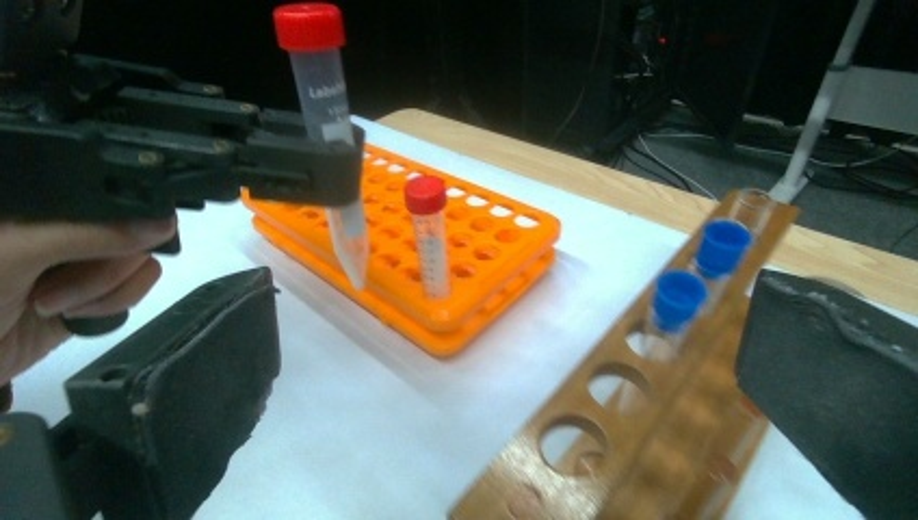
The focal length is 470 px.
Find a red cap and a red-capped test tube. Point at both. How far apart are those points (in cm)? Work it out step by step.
Red cap: pixel (308, 22), depth ≈ 14.0 cm
Red-capped test tube: pixel (425, 189), depth ≈ 22.8 cm
Offset across the image ≈ 4.7 cm
Depth offset = 22.8 - 14.0 = 8.8 cm
Distance = sqrt(offset across the image^2 + depth offset^2) = sqrt(4.7^2 + 8.8^2) = 10.0 cm
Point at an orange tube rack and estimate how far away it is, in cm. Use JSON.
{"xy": [501, 232], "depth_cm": 32.0}
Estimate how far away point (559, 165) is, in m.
0.52
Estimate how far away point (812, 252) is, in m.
0.38
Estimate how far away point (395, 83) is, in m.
1.56
